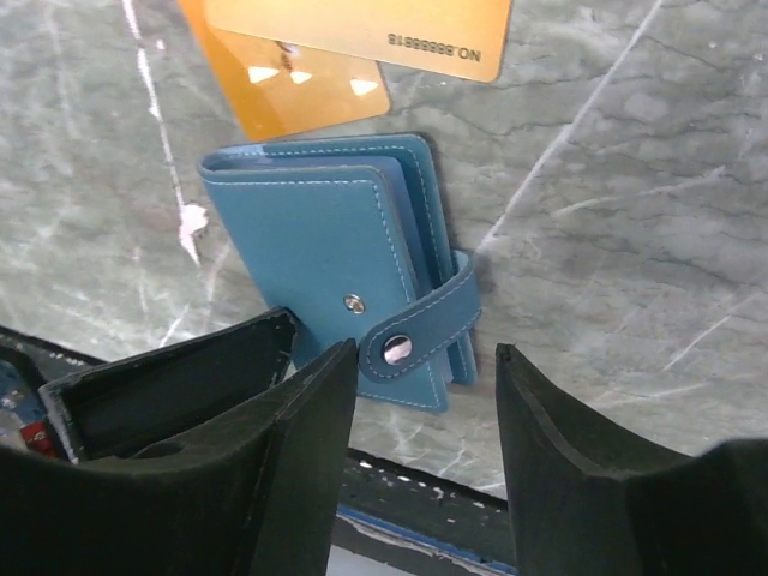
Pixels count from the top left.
The object referred to as the card holder is roughly 10.5 centimeters long.
Relative to the camera, the card holder sits at a depth of 15.1 centimeters.
